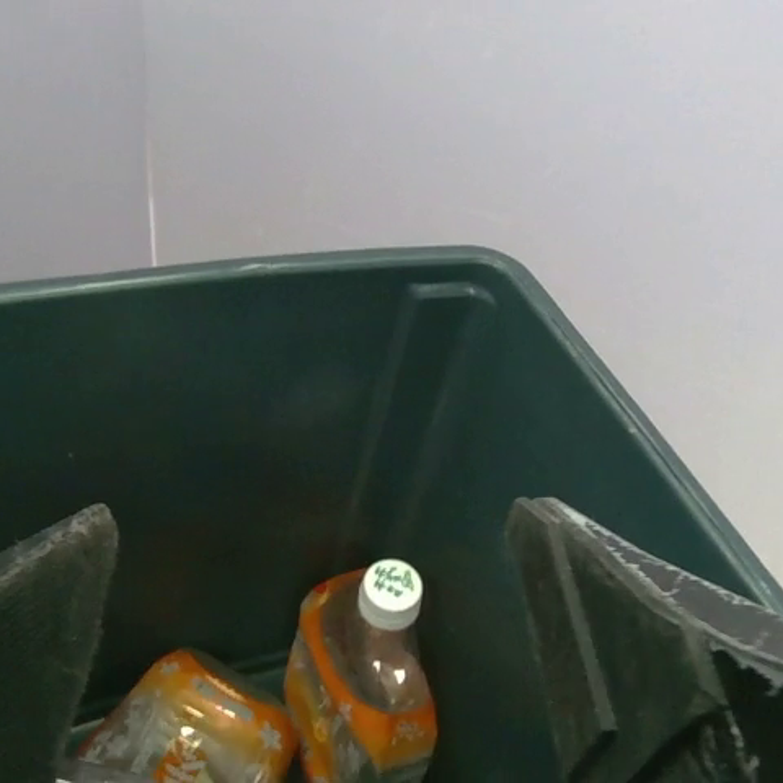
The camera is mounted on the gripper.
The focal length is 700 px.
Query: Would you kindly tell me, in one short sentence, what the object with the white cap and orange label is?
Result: It is a plastic bottle.
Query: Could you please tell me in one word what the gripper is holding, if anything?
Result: Nothing
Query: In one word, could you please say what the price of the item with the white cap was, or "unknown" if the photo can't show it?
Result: Unknown
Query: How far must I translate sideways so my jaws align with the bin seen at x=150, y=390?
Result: 8.2 centimetres left.
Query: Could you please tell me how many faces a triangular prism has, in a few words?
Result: It has five faces.
